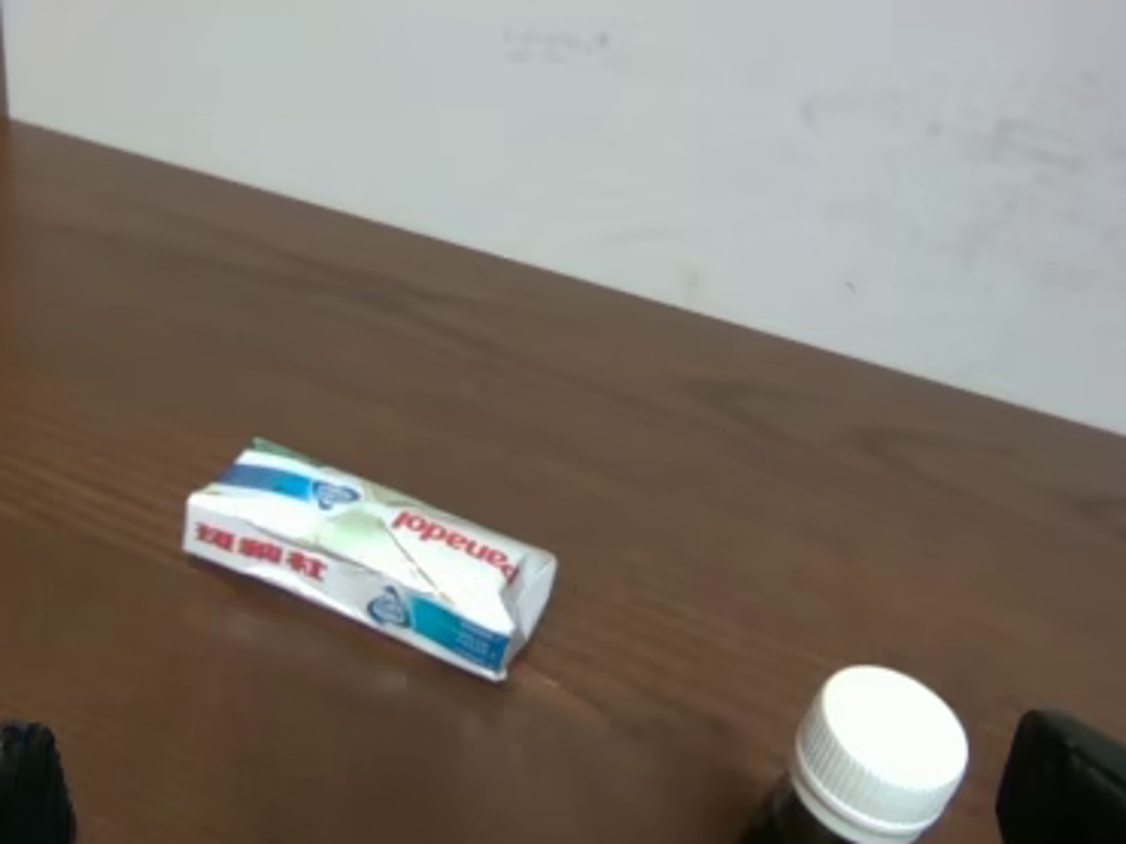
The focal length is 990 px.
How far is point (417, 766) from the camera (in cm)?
29.7
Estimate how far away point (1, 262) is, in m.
0.517
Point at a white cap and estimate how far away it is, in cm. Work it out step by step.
Location: (878, 745)
Opposite edges: (835, 832), (919, 685)
Size in the image = √((919 − 835)² + (832 − 685)²) = 169 px
True size ≈ 3.3 cm
Depth = focal length × true size / size in the image = 990 × 3.3 / 169 = 19.3 cm
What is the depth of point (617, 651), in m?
0.353
